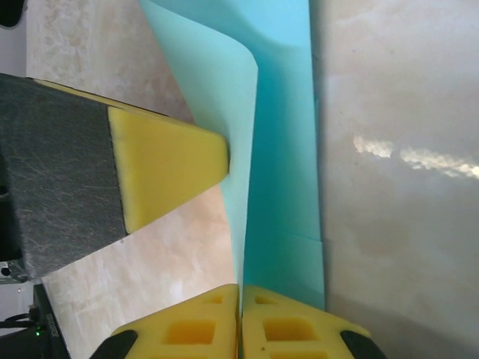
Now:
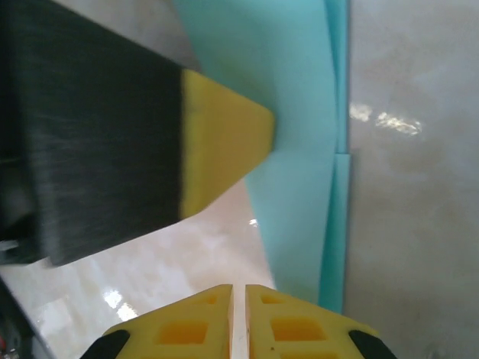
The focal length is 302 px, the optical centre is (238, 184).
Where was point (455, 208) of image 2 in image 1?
[425, 292]
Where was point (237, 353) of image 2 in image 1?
out of view
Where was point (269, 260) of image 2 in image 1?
hidden
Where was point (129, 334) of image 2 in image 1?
on the gripper
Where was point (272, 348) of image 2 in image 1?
on the gripper
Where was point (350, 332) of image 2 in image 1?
on the gripper
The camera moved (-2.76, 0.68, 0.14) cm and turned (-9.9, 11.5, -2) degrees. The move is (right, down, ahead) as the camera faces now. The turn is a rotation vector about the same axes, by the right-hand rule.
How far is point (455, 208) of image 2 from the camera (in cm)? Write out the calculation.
Same point in image 1: (425, 292)
Lens distortion: small
With the camera's turn undone = (425, 292) rotated by (9.9, -11.5, 2) degrees = (341, 234)
Parallax in x = 341 − 455 = -114 px
Pixels from centre = 341 − 238 = 103 px
Depth = (focal length × move right − pixels from centre × move ahead) ÷ parallax = (302 × (-2.76) − 103 × 0.14) ÷ (-114) = (-833.52 − 14.42) ÷ (-114) = -847.94 ÷ (-114) = 7.4 cm
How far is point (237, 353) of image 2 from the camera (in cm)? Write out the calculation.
Same point in image 1: out of view, so can't triangulate
Depth by eye ≈ 12.2 cm
